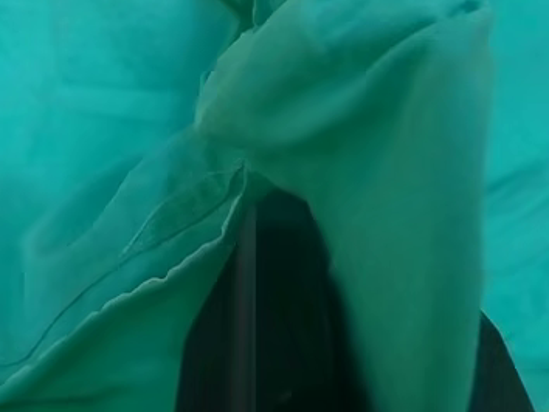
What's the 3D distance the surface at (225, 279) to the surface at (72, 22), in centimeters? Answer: 15.8 centimeters
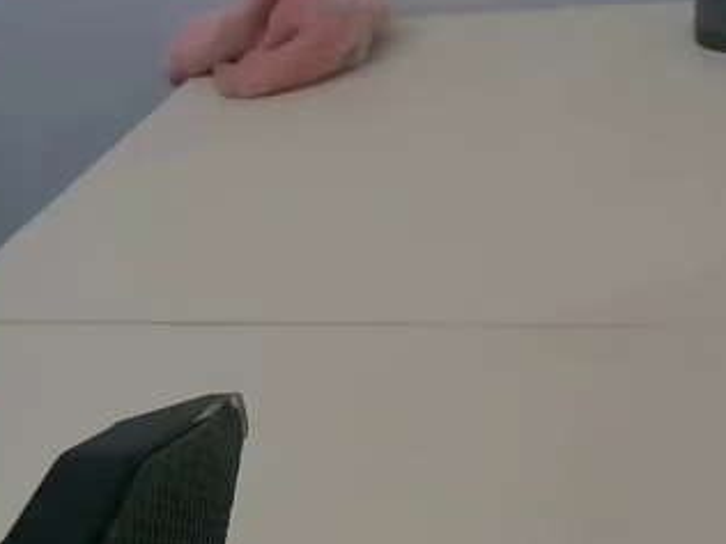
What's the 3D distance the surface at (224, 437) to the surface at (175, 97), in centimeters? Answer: 59.4 centimeters
